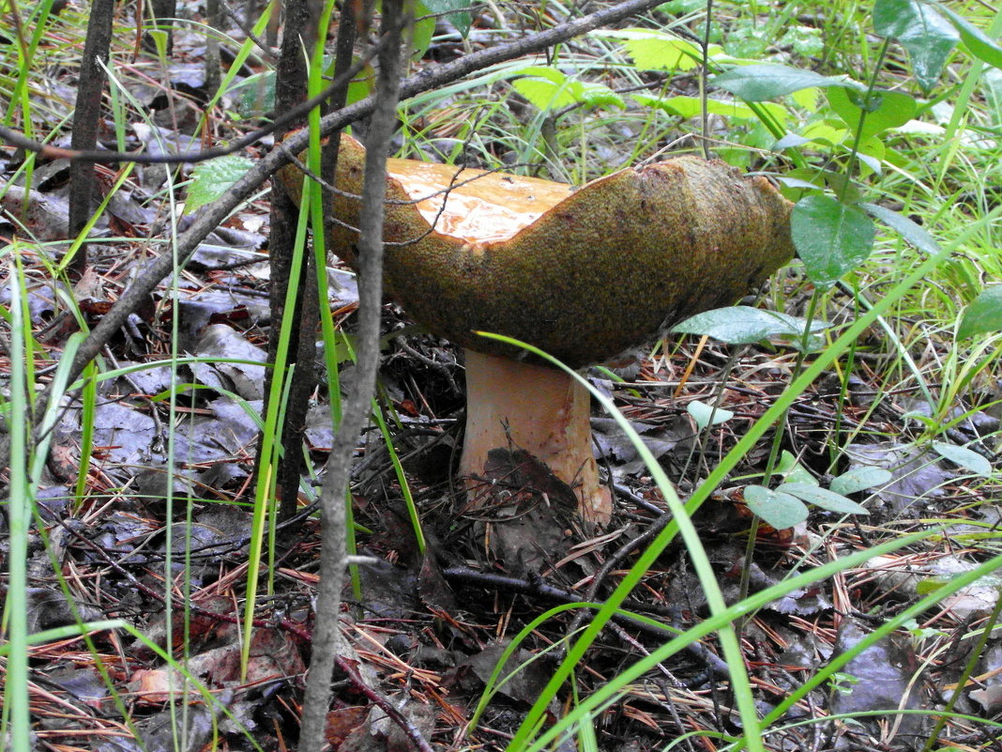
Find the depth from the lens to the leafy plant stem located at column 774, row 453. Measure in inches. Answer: 17.8
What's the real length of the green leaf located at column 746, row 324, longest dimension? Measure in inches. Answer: 2.1
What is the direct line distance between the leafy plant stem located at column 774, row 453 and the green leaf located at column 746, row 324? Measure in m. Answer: 0.055
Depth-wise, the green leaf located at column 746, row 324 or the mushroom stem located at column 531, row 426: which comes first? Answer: green leaf
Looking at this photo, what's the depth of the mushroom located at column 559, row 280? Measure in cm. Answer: 43.2
